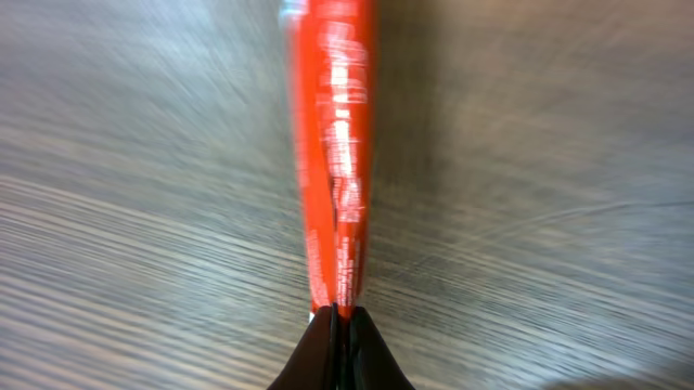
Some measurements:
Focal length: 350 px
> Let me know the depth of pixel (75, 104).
12.9cm
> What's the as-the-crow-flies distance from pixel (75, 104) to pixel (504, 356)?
17.7cm
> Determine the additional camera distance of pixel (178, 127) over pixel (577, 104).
2.6cm
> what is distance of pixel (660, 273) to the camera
10.2cm
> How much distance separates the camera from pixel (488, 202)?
10.7cm
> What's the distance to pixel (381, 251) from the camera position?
11.8cm
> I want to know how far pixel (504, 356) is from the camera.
11.7cm
